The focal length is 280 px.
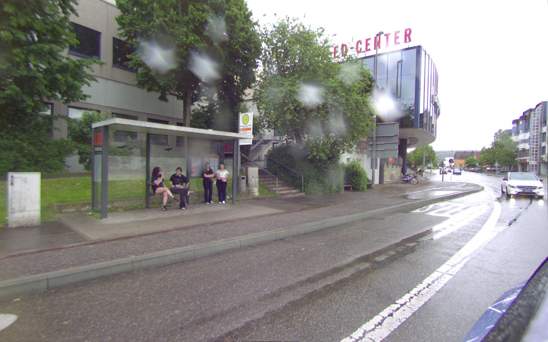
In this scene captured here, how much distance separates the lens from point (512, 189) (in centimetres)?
1795

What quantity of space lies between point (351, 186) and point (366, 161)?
632 centimetres

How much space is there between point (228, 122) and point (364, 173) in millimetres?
10253

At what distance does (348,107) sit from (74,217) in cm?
1187

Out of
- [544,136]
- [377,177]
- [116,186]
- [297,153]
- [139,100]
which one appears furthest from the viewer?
[544,136]

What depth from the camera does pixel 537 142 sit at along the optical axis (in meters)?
72.8

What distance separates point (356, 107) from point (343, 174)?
4.82m

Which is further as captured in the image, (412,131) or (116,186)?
(412,131)

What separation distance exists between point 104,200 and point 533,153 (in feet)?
324

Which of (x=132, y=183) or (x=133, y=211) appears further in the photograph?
(x=132, y=183)

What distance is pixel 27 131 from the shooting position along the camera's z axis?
38.4 feet

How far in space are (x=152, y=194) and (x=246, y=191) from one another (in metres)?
4.15

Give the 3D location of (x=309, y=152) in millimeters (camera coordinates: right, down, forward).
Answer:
(2302, -894, 16624)

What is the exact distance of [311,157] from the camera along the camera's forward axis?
16.2 m

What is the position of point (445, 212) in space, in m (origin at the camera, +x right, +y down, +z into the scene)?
(6.31, 1.56, 10.19)

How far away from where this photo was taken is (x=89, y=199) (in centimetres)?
846

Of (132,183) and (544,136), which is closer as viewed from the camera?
(132,183)

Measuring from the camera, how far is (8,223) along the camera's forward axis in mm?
6242

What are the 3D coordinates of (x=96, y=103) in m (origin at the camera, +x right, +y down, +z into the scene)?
(-10.68, -3.79, 17.45)

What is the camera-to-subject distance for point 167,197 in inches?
352

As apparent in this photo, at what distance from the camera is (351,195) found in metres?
15.7

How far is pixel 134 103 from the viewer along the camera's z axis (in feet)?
63.4

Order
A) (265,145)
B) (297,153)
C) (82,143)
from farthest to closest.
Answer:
(265,145), (297,153), (82,143)
